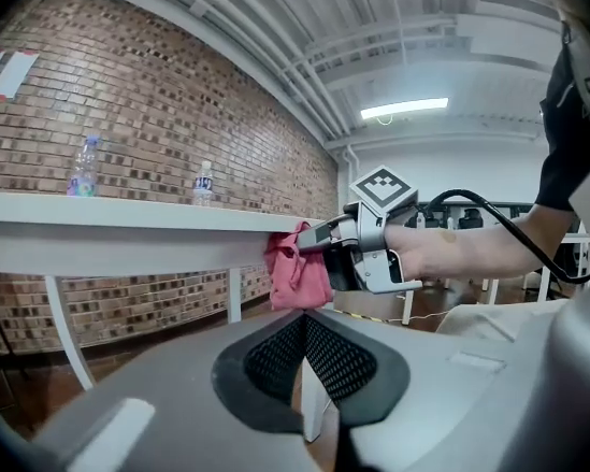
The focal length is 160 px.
1. what depth is the cloth at [297, 268] at
Round it.
around 22cm
2. The spot at [401, 191] and the spot at [327, 134]: which one is nearer to the camera?
the spot at [401, 191]
3. Which is the more faraway one, the spot at [222, 194] or the spot at [406, 117]?
the spot at [406, 117]
4. Answer this for the image: the spot at [351, 168] closer to the camera than the spot at [380, 129]? True or false?
false
5. What's the as-the-crow-flies distance from the spot at [222, 194] to the cloth at [297, 268]? Round it.
around 119cm
6. Please estimate how far the spot at [380, 129] lies from the spot at [401, 191]. Round it.
around 321cm
7. From the camera, how far is the spot at [419, 132]? Round it.
around 206cm
